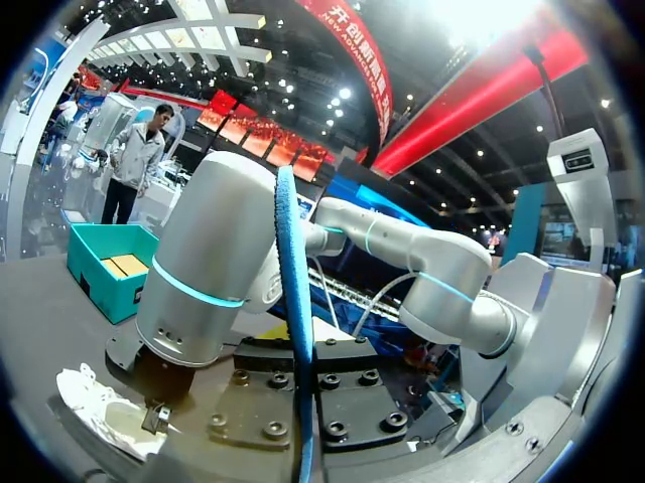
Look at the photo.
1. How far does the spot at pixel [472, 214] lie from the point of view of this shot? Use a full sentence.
The distance between the lens and the spot at pixel [472, 214] is 18.7 ft.
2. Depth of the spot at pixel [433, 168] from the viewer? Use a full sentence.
The spot at pixel [433, 168] has a depth from the camera of 17.7 ft.
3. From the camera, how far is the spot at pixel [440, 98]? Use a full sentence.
The image puts the spot at pixel [440, 98] at a depth of 10.0 ft.
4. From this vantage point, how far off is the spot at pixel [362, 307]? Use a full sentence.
Seen from the camera, the spot at pixel [362, 307] lies at a depth of 7.8 ft.
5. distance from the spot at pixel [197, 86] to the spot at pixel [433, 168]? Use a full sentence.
The vector from the spot at pixel [197, 86] to the spot at pixel [433, 168] has a length of 26.0 ft.
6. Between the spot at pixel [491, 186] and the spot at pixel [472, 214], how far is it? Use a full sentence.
The vector from the spot at pixel [472, 214] to the spot at pixel [491, 186] has a length of 4.9 ft.
